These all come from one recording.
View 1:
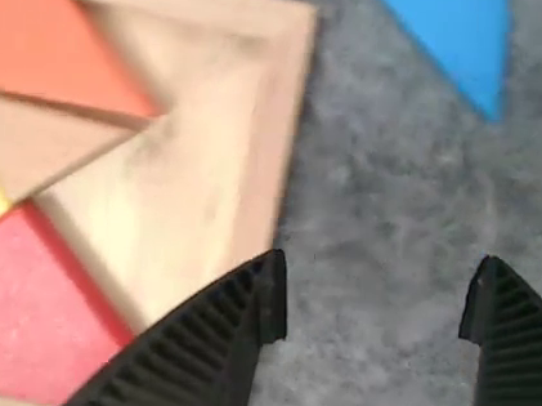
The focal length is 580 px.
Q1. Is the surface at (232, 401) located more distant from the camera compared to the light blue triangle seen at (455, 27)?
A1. No.

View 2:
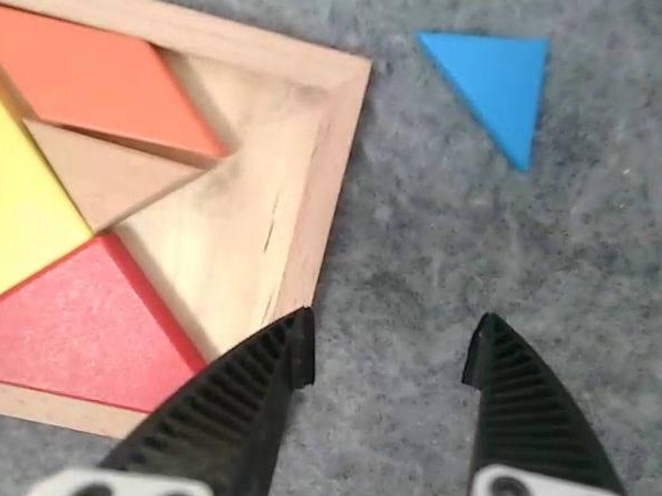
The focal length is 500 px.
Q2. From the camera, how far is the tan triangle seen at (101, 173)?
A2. The camera is 13.5 centimeters from the tan triangle seen at (101, 173).

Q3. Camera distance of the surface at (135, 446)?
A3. I'd say 8.2 centimeters.

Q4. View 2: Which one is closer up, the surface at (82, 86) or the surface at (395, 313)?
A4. The surface at (82, 86) is nearer the lens.

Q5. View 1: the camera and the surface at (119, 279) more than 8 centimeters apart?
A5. Yes.

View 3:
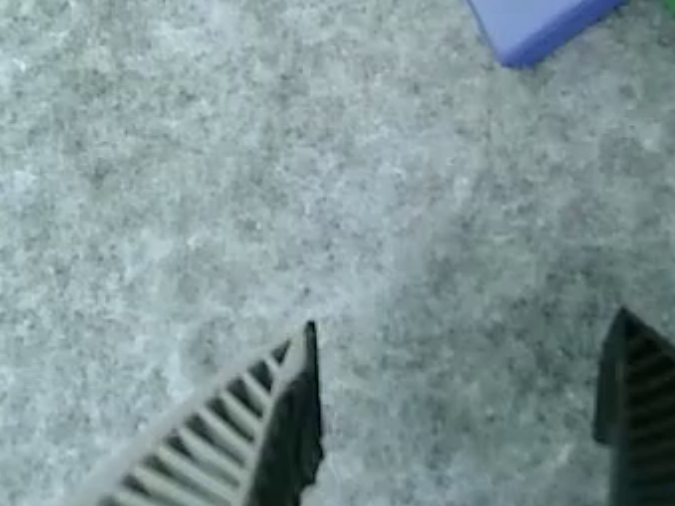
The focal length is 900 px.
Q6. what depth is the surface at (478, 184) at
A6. Its depth is about 15.3 centimeters.

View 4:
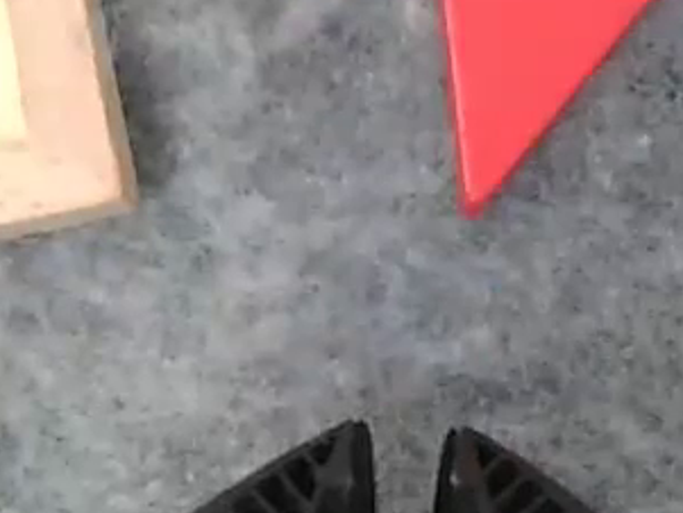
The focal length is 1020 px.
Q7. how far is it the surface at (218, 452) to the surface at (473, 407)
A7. Best guess: 3.4 centimeters.

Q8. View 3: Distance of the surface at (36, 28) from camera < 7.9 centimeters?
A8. No.

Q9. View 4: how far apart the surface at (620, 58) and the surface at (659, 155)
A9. They're about 1.5 centimeters apart.

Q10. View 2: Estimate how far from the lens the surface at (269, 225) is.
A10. I'd estimate 14.6 centimeters.

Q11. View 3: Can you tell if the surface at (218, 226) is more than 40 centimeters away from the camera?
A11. No.

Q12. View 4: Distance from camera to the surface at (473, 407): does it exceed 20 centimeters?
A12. No.

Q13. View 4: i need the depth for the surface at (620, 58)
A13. Looks like 14.1 centimeters.

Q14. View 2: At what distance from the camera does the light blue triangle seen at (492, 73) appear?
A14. Roughly 13.3 centimeters from the viewpoint.

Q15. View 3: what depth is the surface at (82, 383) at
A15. Around 17.3 centimeters.

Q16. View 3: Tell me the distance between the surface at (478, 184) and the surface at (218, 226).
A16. roughly 4.9 centimeters

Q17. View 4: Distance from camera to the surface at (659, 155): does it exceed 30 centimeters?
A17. No.

